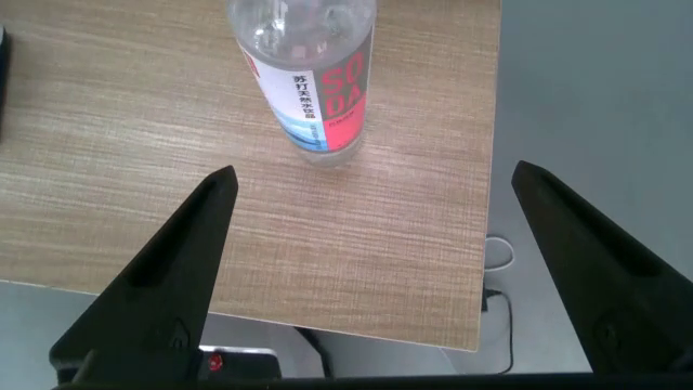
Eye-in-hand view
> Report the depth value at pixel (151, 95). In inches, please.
Estimated at 11.7in.
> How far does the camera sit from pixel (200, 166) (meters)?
0.284m.
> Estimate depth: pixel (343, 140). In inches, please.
Roughly 8.7in from the viewpoint.
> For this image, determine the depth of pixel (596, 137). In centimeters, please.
Estimated at 100.4cm.
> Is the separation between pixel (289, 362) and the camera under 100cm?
Yes.
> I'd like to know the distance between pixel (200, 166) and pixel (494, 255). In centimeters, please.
87.5cm
